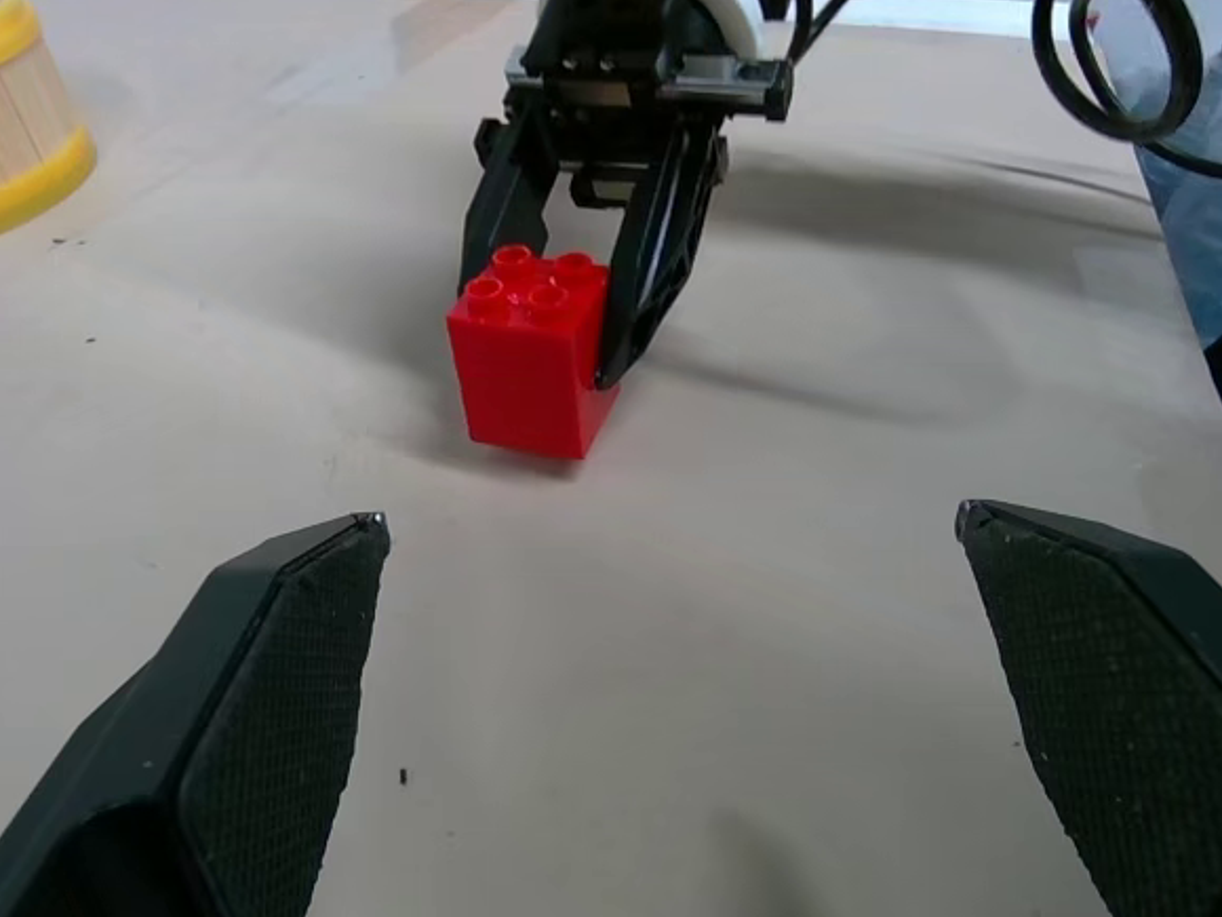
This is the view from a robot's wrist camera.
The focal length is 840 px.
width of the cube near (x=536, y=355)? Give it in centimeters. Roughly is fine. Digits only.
3
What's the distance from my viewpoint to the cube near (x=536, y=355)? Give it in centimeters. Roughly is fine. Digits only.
19
